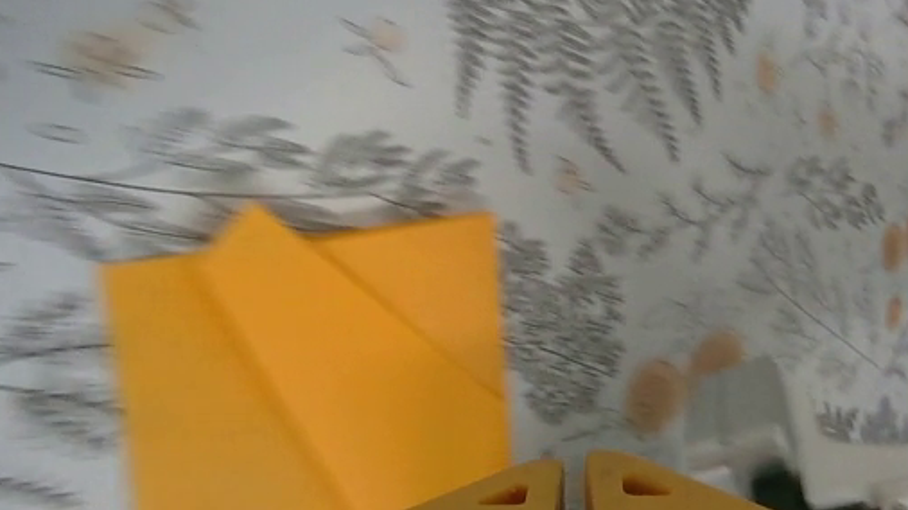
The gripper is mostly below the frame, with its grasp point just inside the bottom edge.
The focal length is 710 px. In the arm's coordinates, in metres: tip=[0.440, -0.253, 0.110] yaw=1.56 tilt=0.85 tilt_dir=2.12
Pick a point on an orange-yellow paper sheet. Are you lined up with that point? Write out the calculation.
Orange-yellow paper sheet: at (314, 383)
Where the gripper would land if lowered straight down: (284, 368)
Gap right in the image ≈ 0.007 m
Gap up in the image ≈ -0.005 m
Image right, in the arm's axes = (cos(yaw), sin(yaw)) = (cos(1.56), sin(1.56)) = (0.011, 1.000)
Image up, in the arm's axes = (-sin(yaw), cos(yaw)) = (-1.000, 0.011)
Move = gap right × image right + gap up × image up = 0.007 × (0.011, 1.000) + (-0.005) × (-1.000, 0.011) = (0.005, 0.007) m
Goal = tip + move = (0.440, -0.253) + (0.005, 0.007) = (0.445, -0.246) m
Length of the move = √(0.005² + 0.007²) = 0.009 m
Lined up (within 0.02 m)? 0.009 < 0.02, so yes
